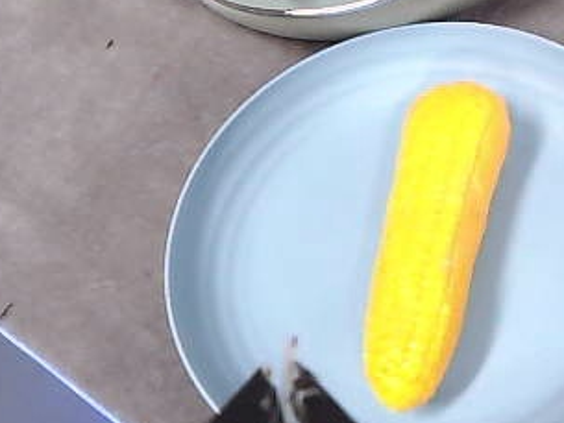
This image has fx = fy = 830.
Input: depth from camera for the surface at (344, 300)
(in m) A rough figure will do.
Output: Close to 0.33 m.
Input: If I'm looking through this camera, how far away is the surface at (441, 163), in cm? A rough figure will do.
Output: Estimated at 31 cm.
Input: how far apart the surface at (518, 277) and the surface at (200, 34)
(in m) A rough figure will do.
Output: Roughly 0.22 m.
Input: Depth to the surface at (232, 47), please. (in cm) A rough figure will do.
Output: It's about 43 cm away.
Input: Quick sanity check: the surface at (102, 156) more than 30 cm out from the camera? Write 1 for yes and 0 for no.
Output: 1
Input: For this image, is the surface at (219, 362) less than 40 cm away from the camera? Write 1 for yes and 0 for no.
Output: 1
